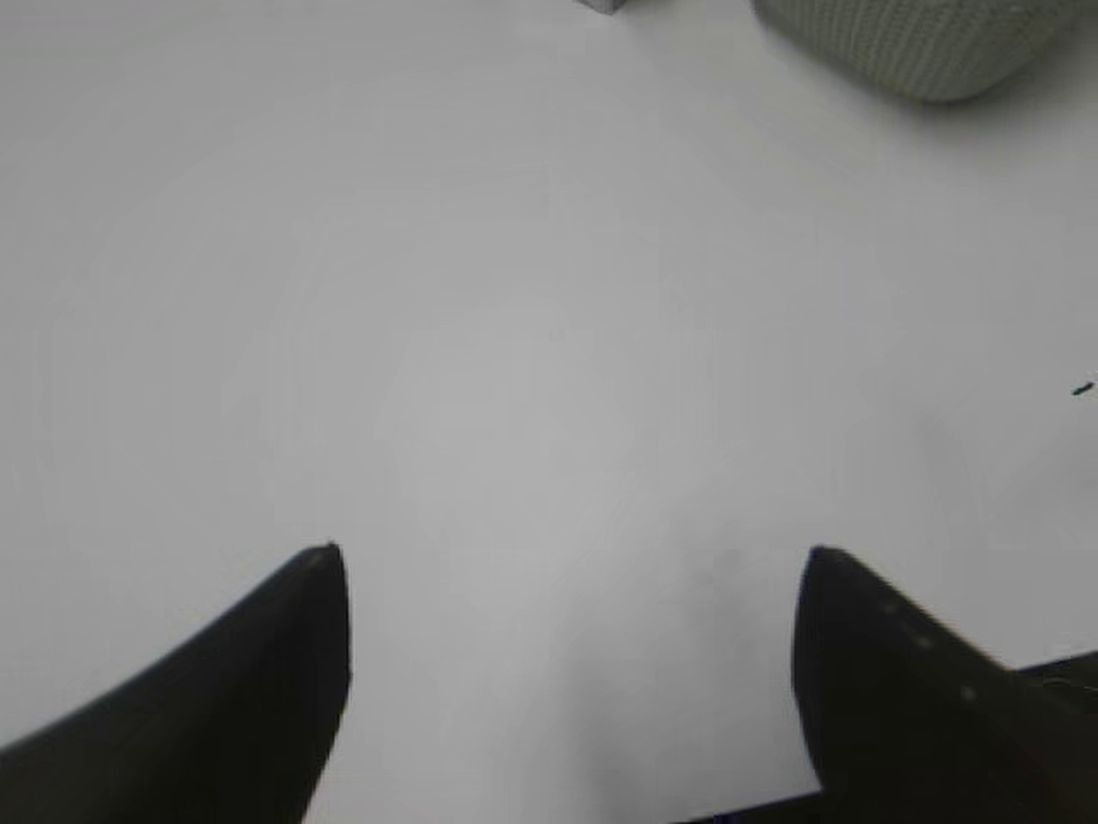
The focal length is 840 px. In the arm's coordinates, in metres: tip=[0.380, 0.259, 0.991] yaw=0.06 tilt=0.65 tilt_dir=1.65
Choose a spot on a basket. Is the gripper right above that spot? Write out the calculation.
Basket: pixel (910, 42)
Spot straight below the gripper: (563, 621)
Offset right in the image ≈ 0.139 m
Offset up in the image ≈ 0.230 m
Image right, in the arm's axes = (cos(yaw), sin(yaw)) = (cos(0.06), sin(0.06)) = (0.998, 0.060)
Image up, in the arm's axes = (-sin(yaw), cos(yaw)) = (-0.060, 0.998)
Move = offset right · image right + offset up · image up = 0.139 · (0.998, 0.060) + 0.230 · (-0.060, 0.998) = (0.125, 0.238) m
New position = tip + move = (0.380, 0.259) + (0.125, 0.238) = (0.505, 0.497) m
Length of the move = √(0.125² + 0.238²) = 0.269 m
Lined up (within 0.02 m)? 0.269 ≥ 0.02, so no
